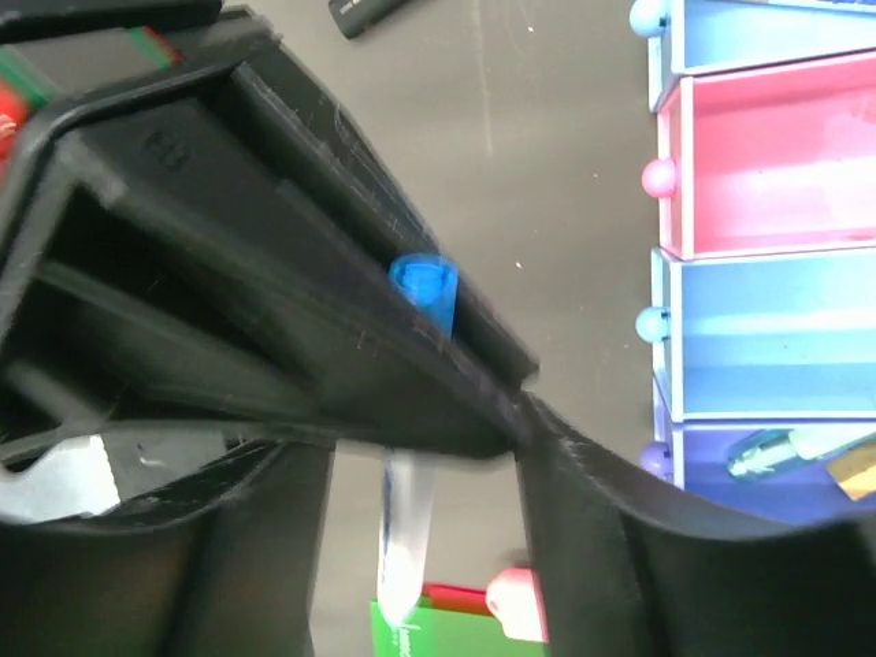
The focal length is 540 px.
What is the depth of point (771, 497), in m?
0.301
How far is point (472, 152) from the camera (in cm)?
31.6
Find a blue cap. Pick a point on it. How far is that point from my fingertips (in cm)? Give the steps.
Where the fingertips would meet: pixel (424, 406), depth ≈ 14.9 cm
Blue cap: pixel (427, 279), depth ≈ 9.9 cm
Ahead = object depth - fingertip depth = 9.9 - 14.9 = -5.0 cm
Right of the fingertips ≈ 0.2 cm
Down from the fingertips ≈ -3.0 cm
Straight-line distance = sqrt(ahead^2 + right^2 + down^2) = sqrt((-5.0)^2 + 0.2^2 + (-3.0)^2) = 5.8 cm
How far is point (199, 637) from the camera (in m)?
0.066
